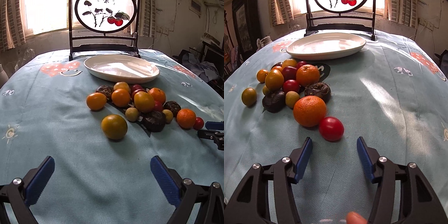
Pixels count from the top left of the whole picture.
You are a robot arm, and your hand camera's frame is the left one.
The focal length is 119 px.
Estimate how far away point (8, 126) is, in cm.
19.5
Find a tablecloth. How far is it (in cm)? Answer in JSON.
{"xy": [44, 119], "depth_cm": 21.2}
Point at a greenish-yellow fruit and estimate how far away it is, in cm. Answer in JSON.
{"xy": [114, 126], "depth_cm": 17.0}
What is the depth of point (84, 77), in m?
0.341
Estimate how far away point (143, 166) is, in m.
0.153
